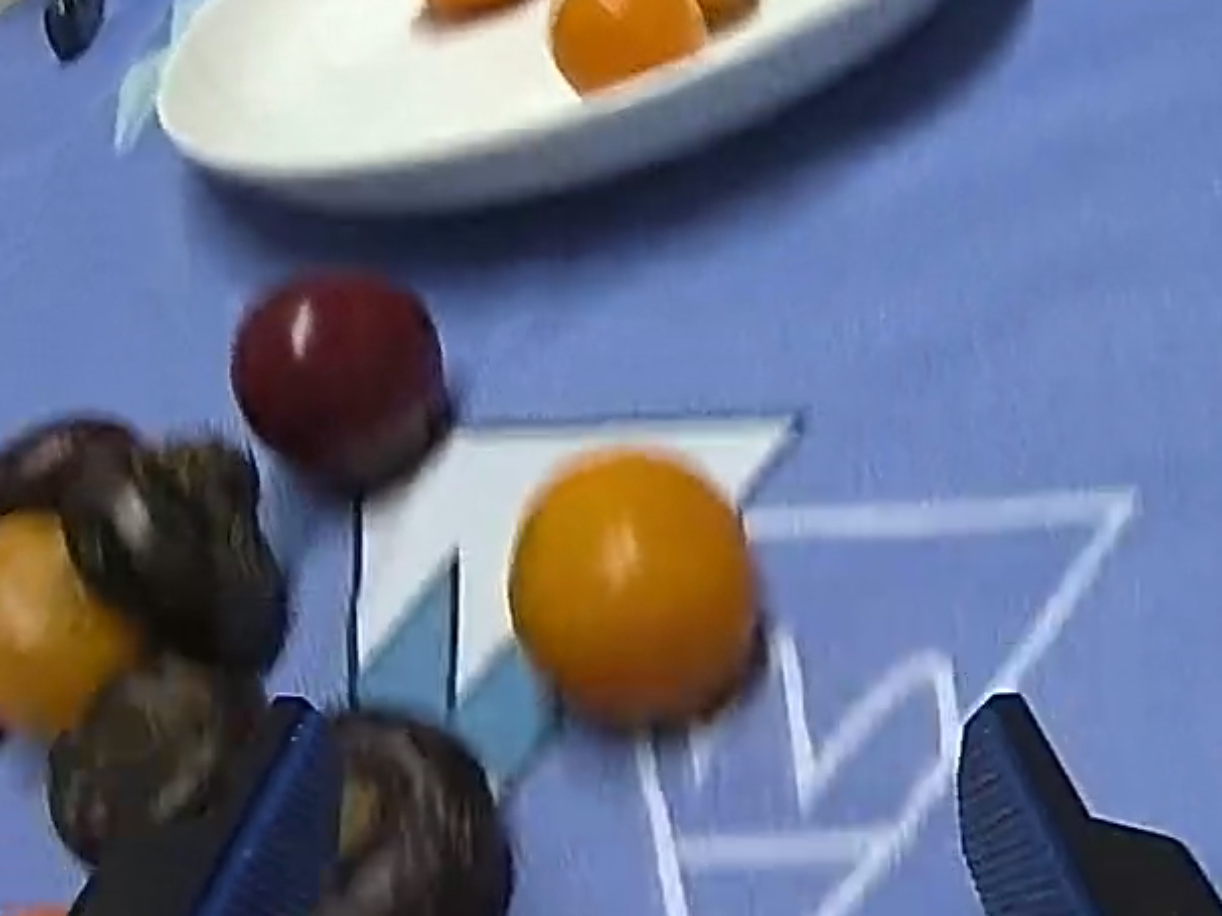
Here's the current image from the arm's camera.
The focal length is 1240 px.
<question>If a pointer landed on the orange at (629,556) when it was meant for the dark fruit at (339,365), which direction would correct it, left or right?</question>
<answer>Left.</answer>
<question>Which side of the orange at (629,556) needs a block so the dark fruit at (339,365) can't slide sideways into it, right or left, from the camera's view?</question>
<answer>Left.</answer>
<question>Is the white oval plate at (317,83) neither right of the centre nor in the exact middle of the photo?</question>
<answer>Yes.</answer>
